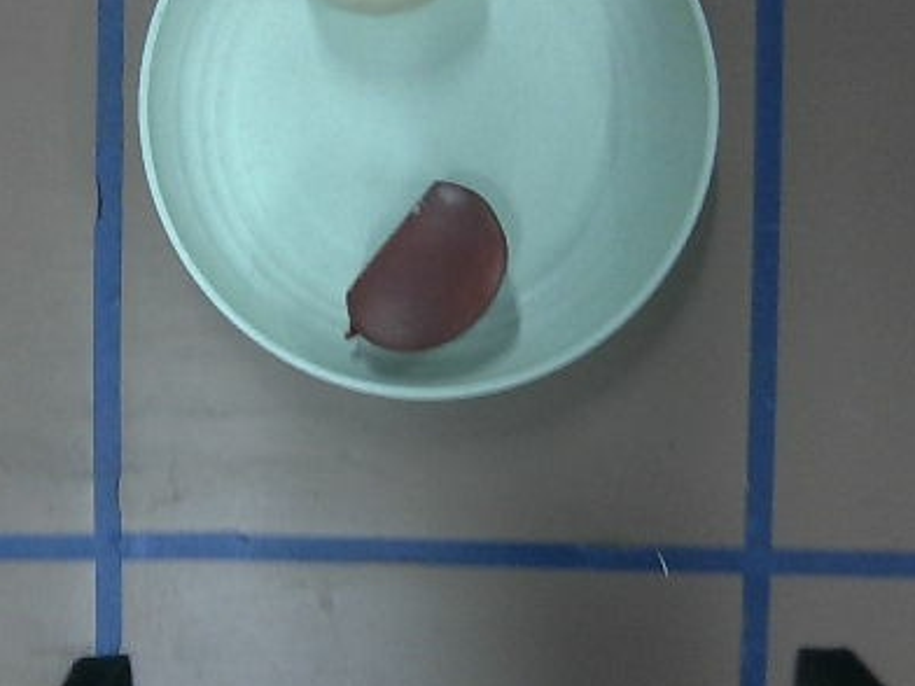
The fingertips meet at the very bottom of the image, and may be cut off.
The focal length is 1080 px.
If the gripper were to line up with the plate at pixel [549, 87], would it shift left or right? right
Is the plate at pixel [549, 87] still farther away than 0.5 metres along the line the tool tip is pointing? no
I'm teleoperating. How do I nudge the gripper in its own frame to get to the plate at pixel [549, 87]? right by 0.052 metres, then up by 0.106 metres, then forward by 0.245 metres
